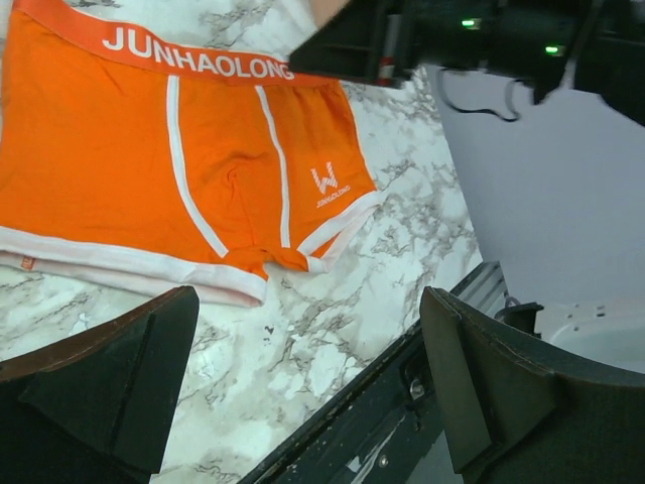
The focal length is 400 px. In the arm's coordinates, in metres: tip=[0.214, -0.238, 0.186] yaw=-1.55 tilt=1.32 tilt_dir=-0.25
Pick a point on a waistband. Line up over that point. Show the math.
Waistband: pixel (124, 42)
Spot straight below the gripper: (130, 332)
Gap right in the image ~ -0.043 m
Gap up in the image ~ 0.204 m
Image right, in the arm's axes = (cos(yaw), sin(yaw)) = (cos(-1.55), sin(-1.55)) = (0.021, -1.000)
Image up, in the arm's axes = (-sin(yaw), cos(yaw)) = (1.000, 0.021)
Move = gap right * image right + gap up * image up = -0.043 * (0.021, -1.000) + 0.204 * (1.000, 0.021) = (0.203, 0.047) m
New position = tip + move = (0.214, -0.238) + (0.203, 0.047) = (0.417, -0.191) m
Length of the move = sqrt(0.203**2 + 0.047**2) = 0.208 m
Lined up before the move (within 0.02 m)? 0.208 >= 0.02, so no
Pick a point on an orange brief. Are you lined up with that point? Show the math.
Orange brief: pixel (164, 165)
Spot straight below the gripper: (130, 332)
Gap right in the image ~ 0.004 m
Gap up in the image ~ 0.124 m
Image right, in the arm's axes = (cos(yaw), sin(yaw)) = (cos(-1.55), sin(-1.55)) = (0.021, -1.000)
Image up, in the arm's axes = (-sin(yaw), cos(yaw)) = (1.000, 0.021)
Move = gap right * image right + gap up * image up = 0.004 * (0.021, -1.000) + 0.124 * (1.000, 0.021) = (0.124, -0.001) m
New position = tip + move = (0.214, -0.238) + (0.124, -0.001) = (0.338, -0.239) m
Length of the move = sqrt(0.124**2 + (-0.001)**2) = 0.124 m
Lined up (within 0.02 m)? 0.124 >= 0.02, so no
